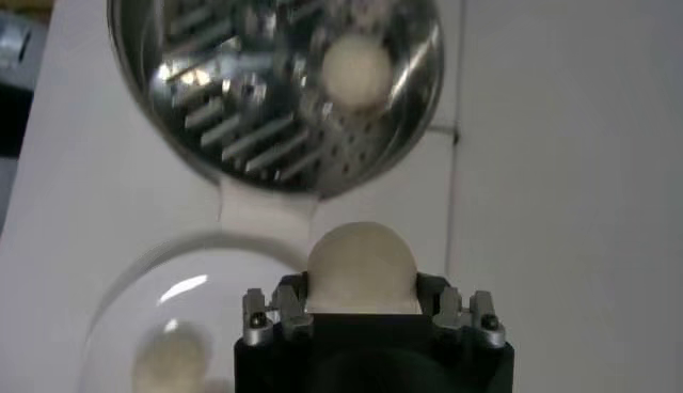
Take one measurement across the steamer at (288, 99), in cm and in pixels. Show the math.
Physical span: about 30.4 cm
Edge pixels: (137, 99), (439, 99)
Span in the image = 439 - 137 = 302 px
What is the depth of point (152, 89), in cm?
35.3
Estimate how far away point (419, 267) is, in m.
0.58
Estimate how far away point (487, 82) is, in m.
0.56
